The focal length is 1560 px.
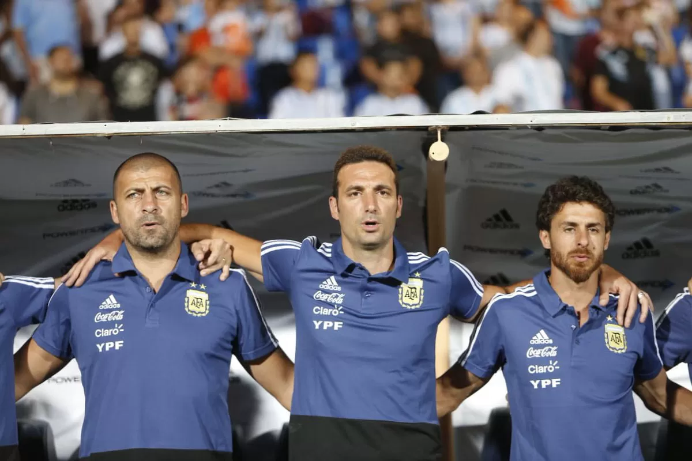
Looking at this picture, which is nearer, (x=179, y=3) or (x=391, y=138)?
(x=391, y=138)

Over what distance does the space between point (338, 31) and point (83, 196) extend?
8.84 metres

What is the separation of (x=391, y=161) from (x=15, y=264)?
2.50 m

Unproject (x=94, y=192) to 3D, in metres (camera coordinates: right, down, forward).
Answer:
(-1.41, -0.21, 8.73)

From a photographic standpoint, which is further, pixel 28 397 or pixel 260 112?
pixel 260 112

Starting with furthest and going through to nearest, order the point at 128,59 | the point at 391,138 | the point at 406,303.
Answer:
the point at 128,59 > the point at 391,138 > the point at 406,303

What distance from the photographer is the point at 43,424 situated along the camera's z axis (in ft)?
29.2

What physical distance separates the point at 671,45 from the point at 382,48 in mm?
3190

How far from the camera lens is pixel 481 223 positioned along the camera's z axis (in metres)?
8.77

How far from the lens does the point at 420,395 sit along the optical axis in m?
6.94

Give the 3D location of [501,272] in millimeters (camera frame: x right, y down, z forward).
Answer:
(882, 237, 8875)

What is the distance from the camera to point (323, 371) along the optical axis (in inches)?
273

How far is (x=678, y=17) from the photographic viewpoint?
17.6m

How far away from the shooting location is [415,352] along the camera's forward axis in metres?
6.91

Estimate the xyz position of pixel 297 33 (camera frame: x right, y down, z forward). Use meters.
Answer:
(-0.53, -2.15, 17.06)

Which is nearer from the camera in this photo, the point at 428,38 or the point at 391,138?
the point at 391,138

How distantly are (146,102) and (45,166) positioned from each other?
276 inches

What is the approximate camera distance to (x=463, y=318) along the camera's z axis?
24.6ft

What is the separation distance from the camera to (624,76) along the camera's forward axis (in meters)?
16.2

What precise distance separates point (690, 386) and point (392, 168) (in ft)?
8.65

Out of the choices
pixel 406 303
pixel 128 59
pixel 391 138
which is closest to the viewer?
pixel 406 303

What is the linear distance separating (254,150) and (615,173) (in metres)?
2.01

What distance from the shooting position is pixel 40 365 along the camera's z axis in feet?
24.4
